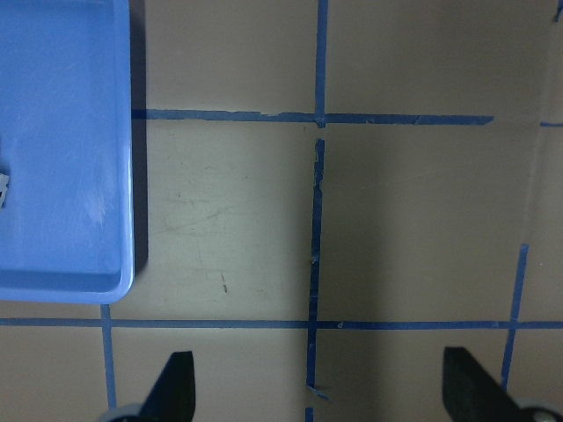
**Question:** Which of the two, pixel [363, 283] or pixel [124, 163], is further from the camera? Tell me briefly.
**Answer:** Farther: pixel [363, 283]

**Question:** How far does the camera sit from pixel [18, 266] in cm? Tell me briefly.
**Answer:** Depth: 45.6 centimetres.

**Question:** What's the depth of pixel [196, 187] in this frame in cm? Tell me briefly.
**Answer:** Roughly 44.4 centimetres from the viewpoint.

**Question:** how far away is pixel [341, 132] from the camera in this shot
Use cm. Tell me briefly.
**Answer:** Maybe 43.4 centimetres.

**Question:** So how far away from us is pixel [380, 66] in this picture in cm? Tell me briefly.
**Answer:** 42.1 centimetres, roughly.

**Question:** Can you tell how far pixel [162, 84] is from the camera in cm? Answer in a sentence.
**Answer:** The camera is 42.0 centimetres from pixel [162, 84].

